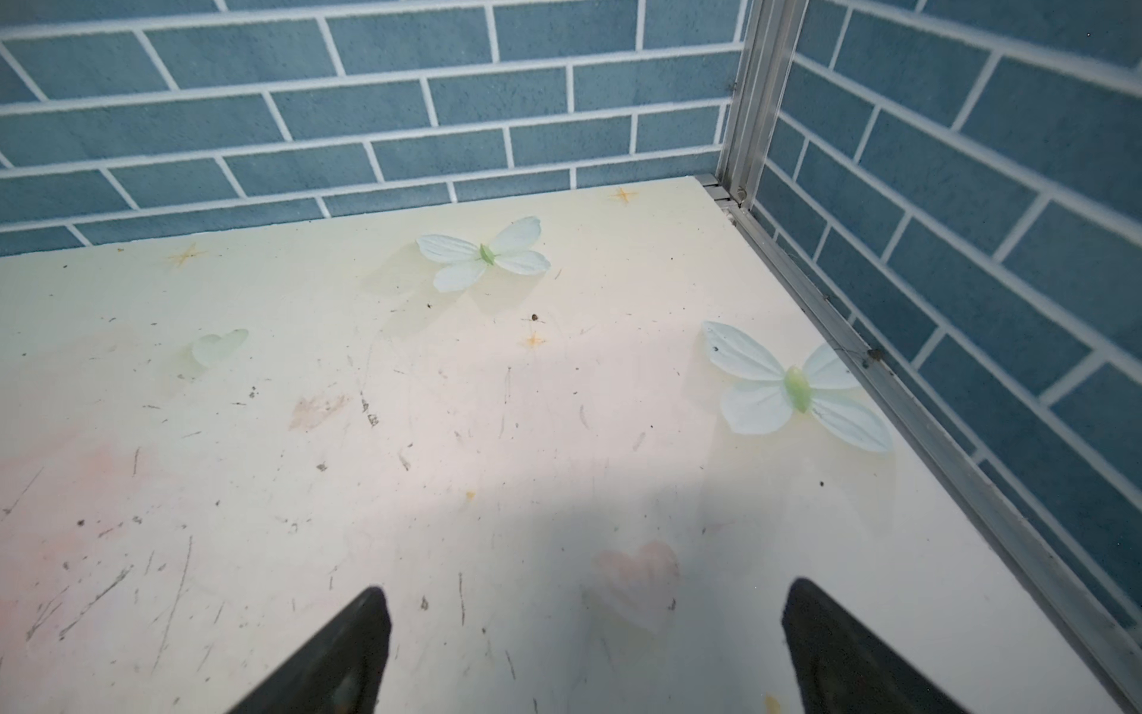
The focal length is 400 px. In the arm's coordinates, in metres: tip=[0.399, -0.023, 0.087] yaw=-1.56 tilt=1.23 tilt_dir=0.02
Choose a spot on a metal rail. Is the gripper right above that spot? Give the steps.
Metal rail: pixel (926, 426)
Spot straight below the gripper: (585, 670)
Gap right in the image ≈ 0.200 m
Gap up in the image ≈ 0.109 m
Image right, in the arm's axes = (cos(yaw), sin(yaw)) = (cos(-1.56), sin(-1.56)) = (0.011, -1.000)
Image up, in the arm's axes = (-sin(yaw), cos(yaw)) = (1.000, 0.011)
Move = gap right × image right + gap up × image up = 0.200 × (0.011, -1.000) + 0.109 × (1.000, 0.011) = (0.111, -0.199) m
Goal = tip + move = (0.399, -0.023) + (0.111, -0.199) = (0.510, -0.222) m
Distance to move = √(0.111² + (-0.199)²) = 0.228 m
Lined up (within 0.02 m)? 0.228 ≥ 0.02, so no
